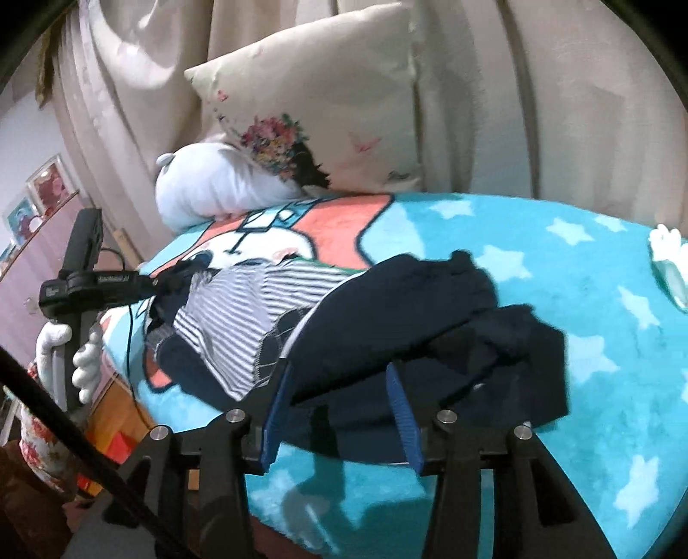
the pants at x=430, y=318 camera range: 15.1 cm
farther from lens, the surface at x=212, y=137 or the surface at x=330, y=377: The surface at x=212, y=137
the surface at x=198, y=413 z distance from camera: 18.5 cm
